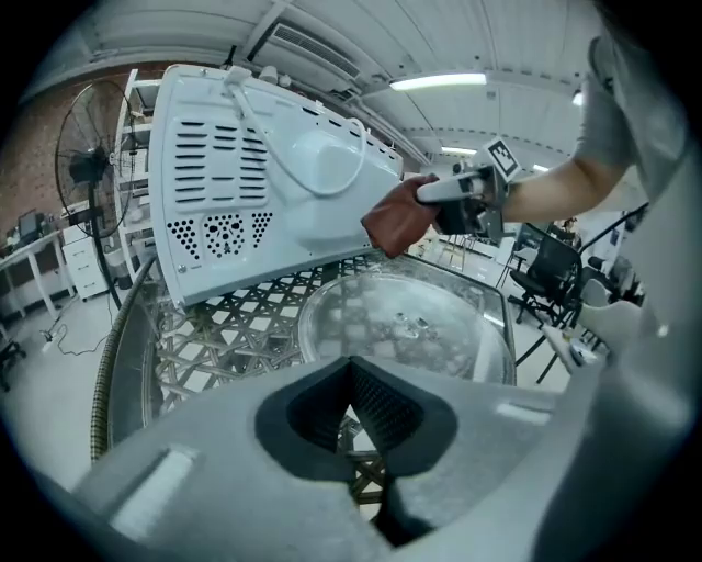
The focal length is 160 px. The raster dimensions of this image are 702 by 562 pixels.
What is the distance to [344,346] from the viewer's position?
6.52 inches

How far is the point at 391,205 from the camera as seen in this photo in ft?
0.666

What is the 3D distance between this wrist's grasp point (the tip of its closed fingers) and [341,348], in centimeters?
5.8

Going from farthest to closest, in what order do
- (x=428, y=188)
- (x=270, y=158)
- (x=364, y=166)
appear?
(x=364, y=166) > (x=428, y=188) > (x=270, y=158)

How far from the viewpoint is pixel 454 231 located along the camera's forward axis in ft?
0.812

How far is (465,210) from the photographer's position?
213 mm

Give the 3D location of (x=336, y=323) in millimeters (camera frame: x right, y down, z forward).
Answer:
(-16, 55, 194)

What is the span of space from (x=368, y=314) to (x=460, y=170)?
0.276 m

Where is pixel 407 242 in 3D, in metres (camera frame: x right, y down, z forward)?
(0.076, -0.046, 0.208)

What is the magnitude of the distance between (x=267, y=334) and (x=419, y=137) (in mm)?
4914

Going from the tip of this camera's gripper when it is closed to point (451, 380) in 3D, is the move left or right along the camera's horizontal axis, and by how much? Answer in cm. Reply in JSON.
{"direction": "right", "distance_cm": 3.9}

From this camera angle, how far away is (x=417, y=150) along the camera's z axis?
3.576 m

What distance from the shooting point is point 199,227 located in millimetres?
126

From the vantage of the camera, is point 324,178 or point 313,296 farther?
point 313,296

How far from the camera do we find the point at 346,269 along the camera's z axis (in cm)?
33.2

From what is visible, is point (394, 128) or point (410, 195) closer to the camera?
point (410, 195)

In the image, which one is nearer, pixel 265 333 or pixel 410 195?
pixel 265 333

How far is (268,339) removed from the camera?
16.3 centimetres

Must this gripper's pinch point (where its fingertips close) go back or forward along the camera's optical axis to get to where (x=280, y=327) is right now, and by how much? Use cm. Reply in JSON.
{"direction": "forward", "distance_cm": 7.1}

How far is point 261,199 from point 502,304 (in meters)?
0.441

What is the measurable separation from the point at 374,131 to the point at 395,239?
4113 millimetres

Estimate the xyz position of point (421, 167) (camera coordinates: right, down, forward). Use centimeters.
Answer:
(225.1, -343.2, 437.6)

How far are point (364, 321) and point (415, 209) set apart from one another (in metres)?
0.159

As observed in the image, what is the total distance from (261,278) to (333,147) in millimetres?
190

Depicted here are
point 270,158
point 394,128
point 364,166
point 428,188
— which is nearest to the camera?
point 270,158

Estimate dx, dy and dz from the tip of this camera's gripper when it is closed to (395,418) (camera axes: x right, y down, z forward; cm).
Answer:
(1.2, 0.9, -5.2)

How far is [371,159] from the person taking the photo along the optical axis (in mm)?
235
